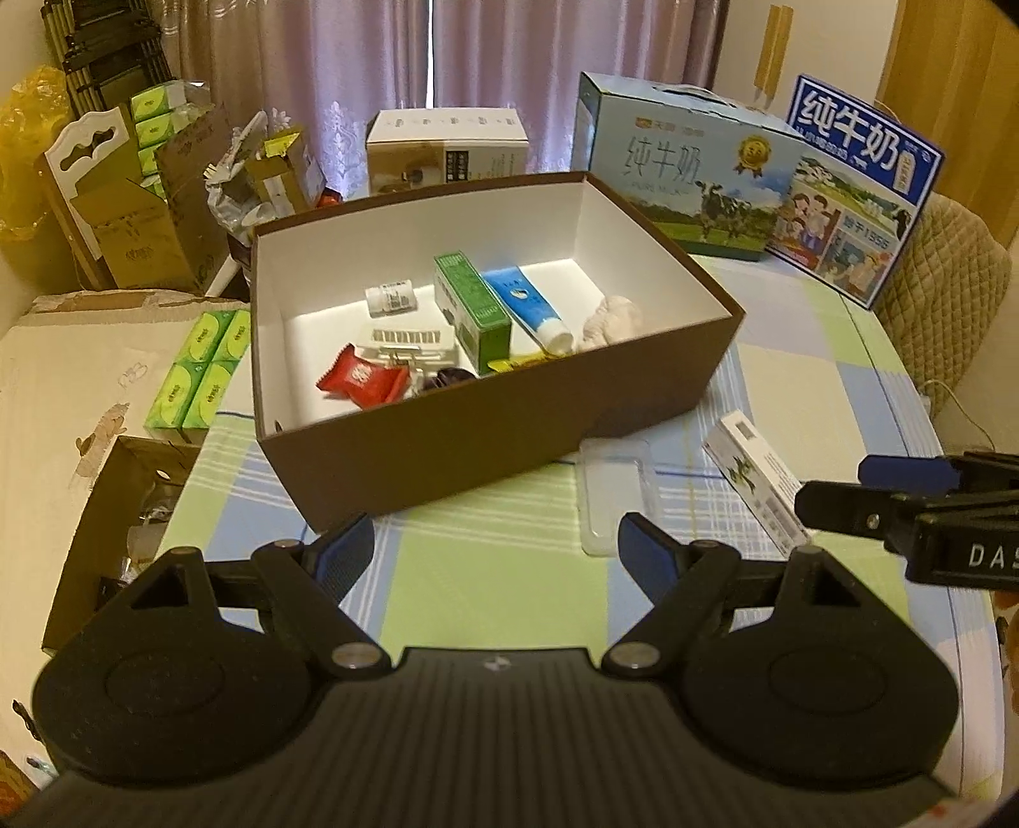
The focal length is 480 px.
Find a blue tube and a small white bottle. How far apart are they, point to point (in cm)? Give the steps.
Blue tube: at (526, 306), depth ≈ 46.6 cm
Small white bottle: at (390, 300), depth ≈ 45.2 cm
Difference across the image ≈ 13.4 cm
Depth difference = 46.6 - 45.2 = 1.4 cm
Straight-line distance = √(difference across the image² + depth difference²) = √(13.4² + 1.4²) = 13.5 cm
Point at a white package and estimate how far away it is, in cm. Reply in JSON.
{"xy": [446, 150], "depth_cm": 47.0}
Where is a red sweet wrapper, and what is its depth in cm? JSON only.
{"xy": [360, 379], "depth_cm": 38.1}
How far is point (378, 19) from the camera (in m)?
1.06
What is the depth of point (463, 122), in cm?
49.8
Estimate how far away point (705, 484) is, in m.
0.36
